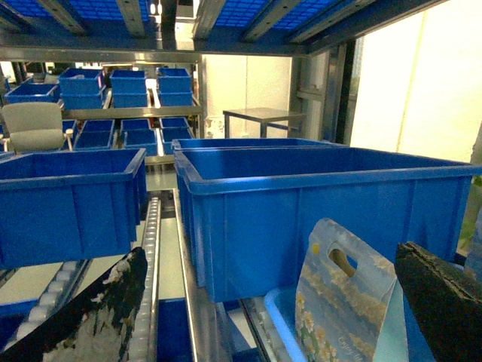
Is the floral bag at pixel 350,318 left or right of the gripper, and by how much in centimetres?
right by 7.9 cm
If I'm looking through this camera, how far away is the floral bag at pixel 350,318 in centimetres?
approx. 25.9 cm
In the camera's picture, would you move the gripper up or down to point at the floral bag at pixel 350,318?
down
